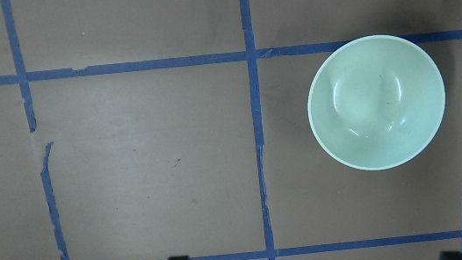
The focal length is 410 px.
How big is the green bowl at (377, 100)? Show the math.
Physical span ≈ 13.5 cm
Edges: (318, 141), (434, 64)
Span in pixels = sqrt((434 - 318)^2 + (141 - 64)^2) = 139 px
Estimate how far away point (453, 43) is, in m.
0.446
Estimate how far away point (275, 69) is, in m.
0.446
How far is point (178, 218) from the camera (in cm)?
48.3
